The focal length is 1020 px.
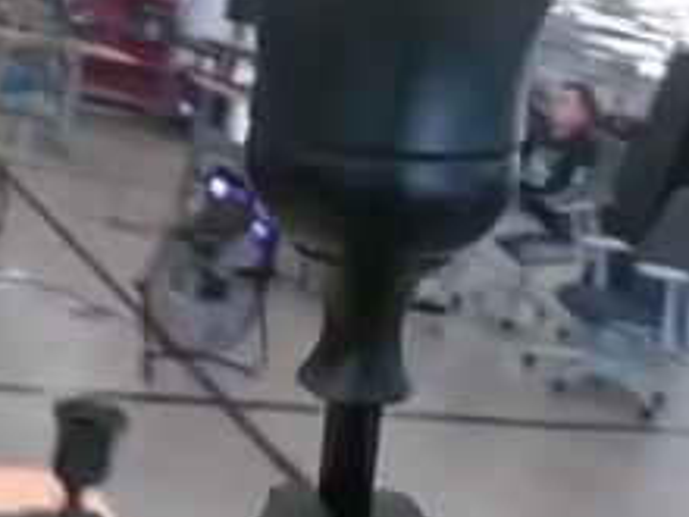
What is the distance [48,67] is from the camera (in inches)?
197.24

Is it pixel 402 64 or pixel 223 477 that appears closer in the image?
pixel 402 64

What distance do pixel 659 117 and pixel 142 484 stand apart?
328.2 cm

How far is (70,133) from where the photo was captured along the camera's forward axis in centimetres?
521.0

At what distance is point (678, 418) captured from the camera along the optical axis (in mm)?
4661

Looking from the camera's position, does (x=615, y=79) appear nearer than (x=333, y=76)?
No

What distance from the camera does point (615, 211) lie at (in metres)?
5.08

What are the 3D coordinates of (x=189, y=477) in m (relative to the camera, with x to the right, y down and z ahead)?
(-0.436, 0.614, 2.797)

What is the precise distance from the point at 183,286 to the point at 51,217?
1533 mm

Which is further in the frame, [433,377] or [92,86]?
[92,86]

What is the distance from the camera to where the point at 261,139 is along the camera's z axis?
0.10m

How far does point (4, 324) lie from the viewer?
3.47m

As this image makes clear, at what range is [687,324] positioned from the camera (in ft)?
15.79

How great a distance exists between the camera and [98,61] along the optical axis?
16.829 ft

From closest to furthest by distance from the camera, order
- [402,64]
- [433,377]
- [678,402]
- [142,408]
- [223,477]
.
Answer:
1. [402,64]
2. [223,477]
3. [142,408]
4. [433,377]
5. [678,402]

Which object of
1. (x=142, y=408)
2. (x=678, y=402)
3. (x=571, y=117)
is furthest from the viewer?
(x=571, y=117)

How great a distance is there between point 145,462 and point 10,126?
9.080 ft

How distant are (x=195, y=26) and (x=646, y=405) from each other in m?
2.87

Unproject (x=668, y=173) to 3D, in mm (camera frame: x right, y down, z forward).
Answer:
(1479, -375, 4939)

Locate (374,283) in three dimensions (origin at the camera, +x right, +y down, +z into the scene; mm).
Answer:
(3, 2, 96)

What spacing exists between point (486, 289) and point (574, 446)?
163.3cm

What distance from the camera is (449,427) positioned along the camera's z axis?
3.75m

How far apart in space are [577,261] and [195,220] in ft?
6.78
